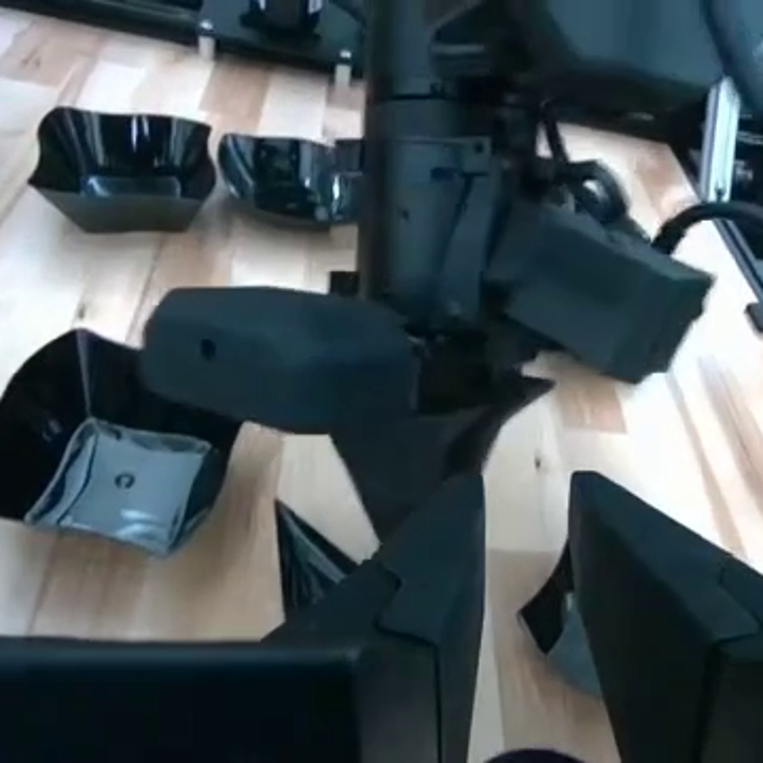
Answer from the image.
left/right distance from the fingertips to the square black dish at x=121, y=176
21.9 centimetres left

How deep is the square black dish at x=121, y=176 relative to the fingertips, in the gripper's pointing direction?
32.8 centimetres

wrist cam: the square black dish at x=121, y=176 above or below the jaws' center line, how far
3.5 centimetres up

